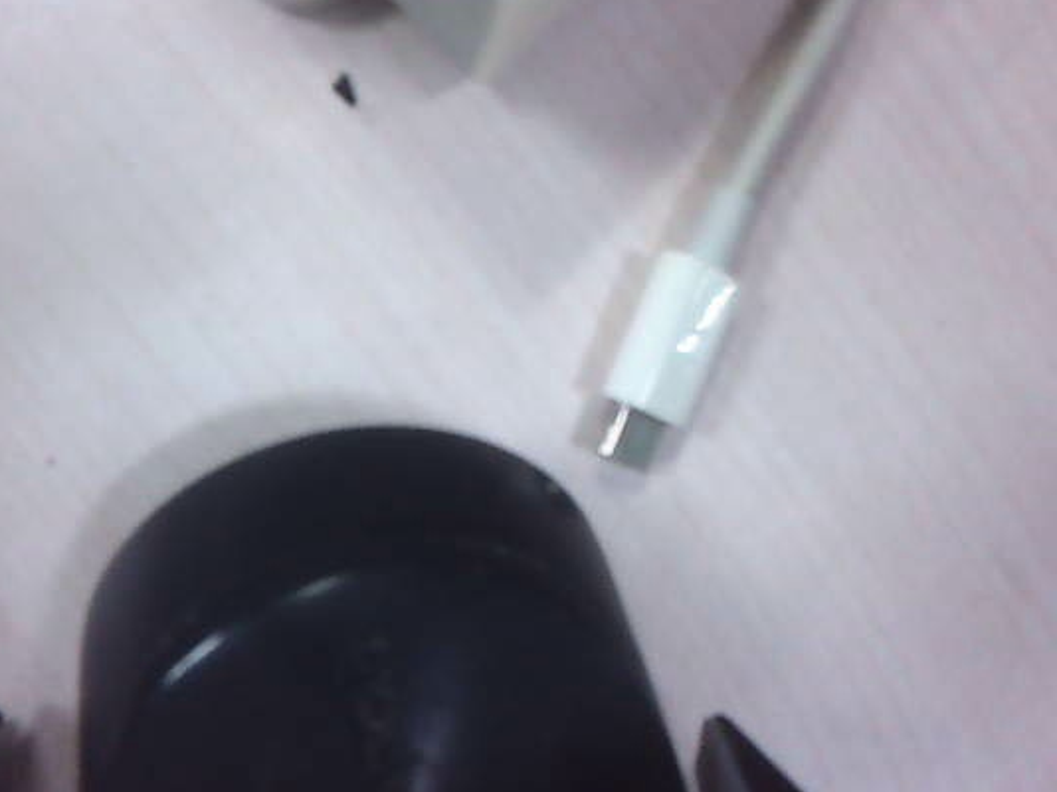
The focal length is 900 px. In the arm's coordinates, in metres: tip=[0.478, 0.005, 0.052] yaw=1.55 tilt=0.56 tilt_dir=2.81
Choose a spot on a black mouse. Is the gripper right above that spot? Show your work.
Black mouse: at (365, 636)
Going straight down, the gripper lands at: (352, 730)
Offset right in the image ~ -0.001 m
Offset up in the image ~ 0.014 m
Image right, in the arm's axes = (cos(yaw), sin(yaw)) = (cos(1.55), sin(1.55)) = (0.021, 1.000)
Image up, in the arm's axes = (-sin(yaw), cos(yaw)) = (-1.000, 0.021)
Move = offset right * image right + offset up * image up = -0.001 * (0.021, 1.000) + 0.014 * (-1.000, 0.021) = (-0.014, -0.001) m
Target = tip + move = (0.478, 0.005) + (-0.014, -0.001) = (0.464, 0.004) m
Distance to move = sqrt((-0.014)**2 + (-0.001)**2) = 0.014 m
Lined up (within 0.02 m)? 0.014 < 0.02, so yes
